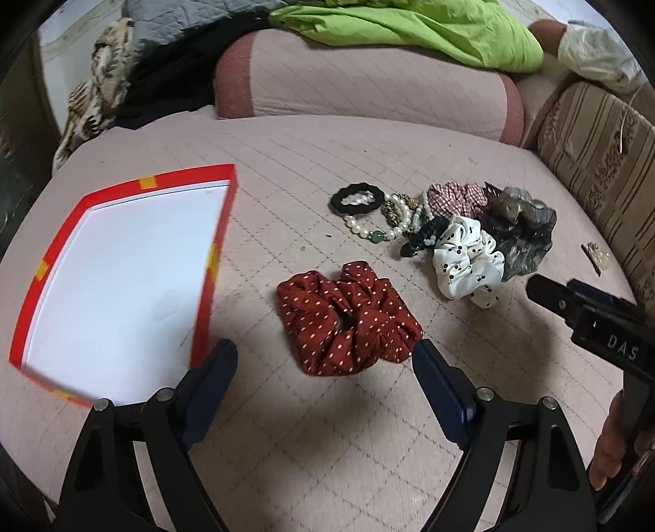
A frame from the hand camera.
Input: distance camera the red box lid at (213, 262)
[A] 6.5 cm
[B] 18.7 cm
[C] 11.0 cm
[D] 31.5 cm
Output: B
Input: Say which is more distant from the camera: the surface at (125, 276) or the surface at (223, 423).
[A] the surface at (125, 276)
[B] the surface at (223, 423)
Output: A
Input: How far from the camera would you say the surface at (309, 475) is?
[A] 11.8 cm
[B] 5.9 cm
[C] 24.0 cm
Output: A
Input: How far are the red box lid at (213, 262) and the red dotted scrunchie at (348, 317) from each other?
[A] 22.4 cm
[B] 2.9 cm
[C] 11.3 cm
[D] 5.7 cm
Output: C
